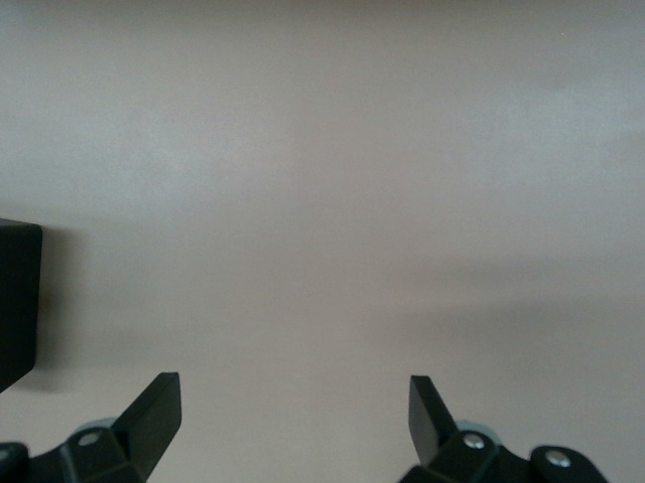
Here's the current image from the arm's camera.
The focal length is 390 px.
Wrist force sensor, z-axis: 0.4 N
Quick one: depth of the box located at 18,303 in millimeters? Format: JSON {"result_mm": 520}
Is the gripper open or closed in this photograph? Open
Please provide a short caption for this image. Two dark gripper fingers are set against a plain, pale surface, with a black blocky object at the left edge.
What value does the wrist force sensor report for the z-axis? 0.4 N
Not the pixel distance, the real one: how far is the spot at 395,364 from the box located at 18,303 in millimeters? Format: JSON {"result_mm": 527}
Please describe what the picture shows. The picture shows a smooth, mostly bare greyish surface, with two black gripper fingers at the bottom and part of a dark, straight-edged object at the left.
